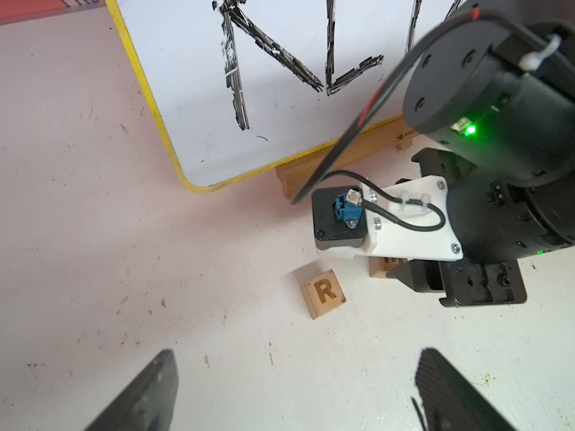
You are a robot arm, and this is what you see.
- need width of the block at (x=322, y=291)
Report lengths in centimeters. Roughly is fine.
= 3
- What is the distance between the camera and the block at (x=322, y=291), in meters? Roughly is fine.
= 0.29
